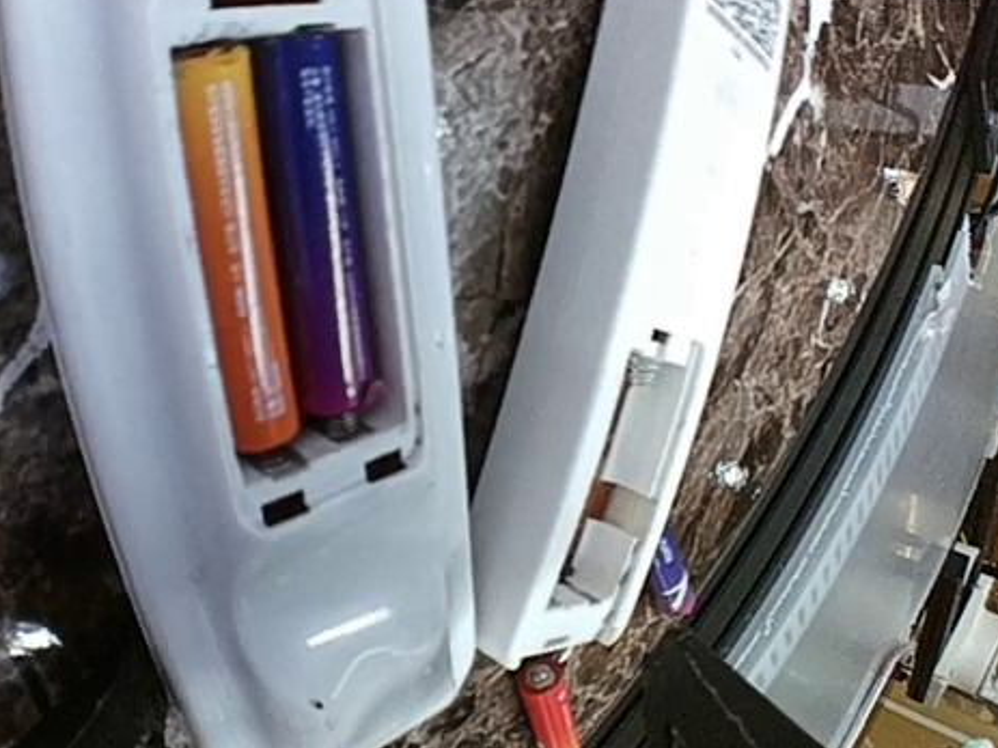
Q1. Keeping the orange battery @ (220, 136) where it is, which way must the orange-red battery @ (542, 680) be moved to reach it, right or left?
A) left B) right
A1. A)

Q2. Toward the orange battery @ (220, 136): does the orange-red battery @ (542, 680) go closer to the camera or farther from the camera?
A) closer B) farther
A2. A)

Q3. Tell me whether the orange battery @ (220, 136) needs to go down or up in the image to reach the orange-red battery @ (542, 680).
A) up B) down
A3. B)

